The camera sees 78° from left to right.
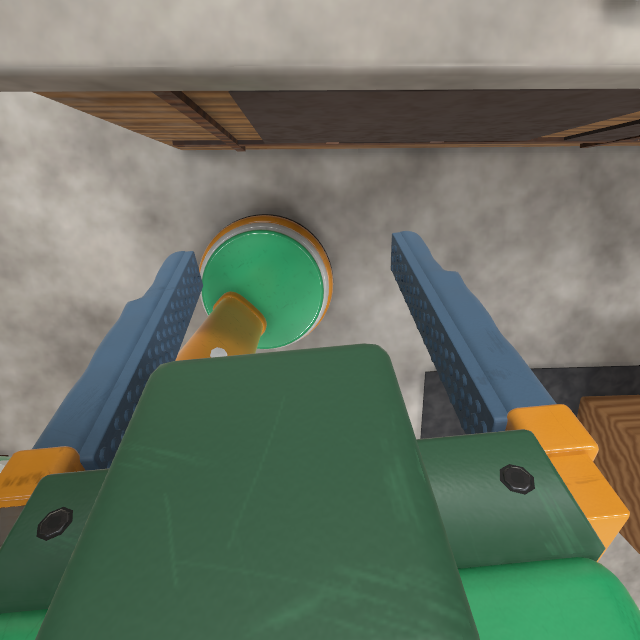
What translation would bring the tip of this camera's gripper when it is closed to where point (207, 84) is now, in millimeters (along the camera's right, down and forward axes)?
(-83, -171, 162)

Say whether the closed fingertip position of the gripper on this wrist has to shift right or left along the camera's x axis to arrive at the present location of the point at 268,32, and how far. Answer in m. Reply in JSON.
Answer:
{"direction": "left", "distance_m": 0.028}

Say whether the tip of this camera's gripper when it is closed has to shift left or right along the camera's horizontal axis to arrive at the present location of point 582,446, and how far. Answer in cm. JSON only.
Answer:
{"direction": "right", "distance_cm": 5.8}

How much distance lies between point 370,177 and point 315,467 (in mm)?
1294

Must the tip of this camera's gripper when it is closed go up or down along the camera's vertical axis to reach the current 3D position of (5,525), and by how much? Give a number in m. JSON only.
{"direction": "down", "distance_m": 0.060}

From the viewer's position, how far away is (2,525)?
0.217 ft

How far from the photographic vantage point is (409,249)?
14.7cm

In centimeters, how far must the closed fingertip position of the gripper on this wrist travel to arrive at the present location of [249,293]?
97.9

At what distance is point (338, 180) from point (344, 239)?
18.4cm

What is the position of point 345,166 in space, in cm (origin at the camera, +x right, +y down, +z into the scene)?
(7.9, -47.7, 122.2)

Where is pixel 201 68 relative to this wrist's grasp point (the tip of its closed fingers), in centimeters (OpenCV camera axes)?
(-8.0, -16.6, 13.4)

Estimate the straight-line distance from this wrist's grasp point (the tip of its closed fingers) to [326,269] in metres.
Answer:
1.05

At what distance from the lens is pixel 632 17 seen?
0.30m

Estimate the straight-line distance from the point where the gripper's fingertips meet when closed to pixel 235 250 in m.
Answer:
0.96

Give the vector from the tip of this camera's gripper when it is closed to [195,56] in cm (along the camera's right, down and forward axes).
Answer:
(-8.3, -17.3, 13.0)

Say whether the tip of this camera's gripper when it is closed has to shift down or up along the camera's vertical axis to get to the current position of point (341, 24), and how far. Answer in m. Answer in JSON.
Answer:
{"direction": "up", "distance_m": 0.195}

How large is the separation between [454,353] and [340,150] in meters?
1.23

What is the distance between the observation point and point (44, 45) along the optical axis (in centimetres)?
29.0

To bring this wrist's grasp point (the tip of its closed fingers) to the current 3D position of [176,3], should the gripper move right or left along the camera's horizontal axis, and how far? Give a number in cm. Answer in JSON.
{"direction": "left", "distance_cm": 9.4}

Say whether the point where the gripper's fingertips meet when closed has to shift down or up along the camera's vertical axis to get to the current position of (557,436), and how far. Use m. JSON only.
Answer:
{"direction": "down", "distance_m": 0.047}
